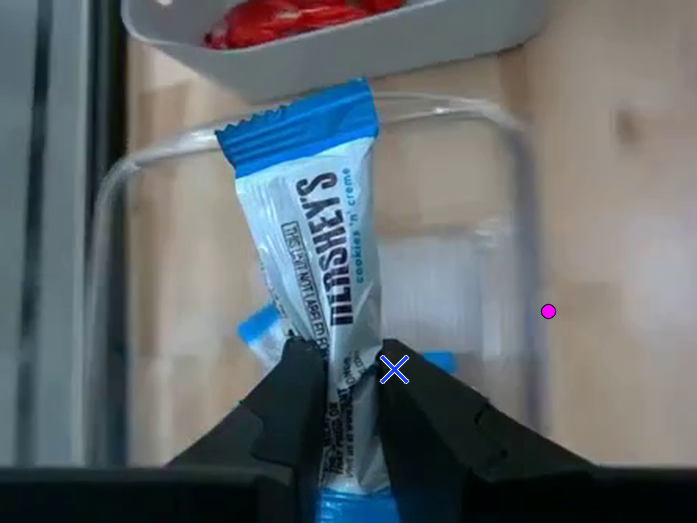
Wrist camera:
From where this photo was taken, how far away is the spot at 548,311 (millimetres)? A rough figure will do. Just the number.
233
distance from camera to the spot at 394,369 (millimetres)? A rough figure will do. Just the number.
90
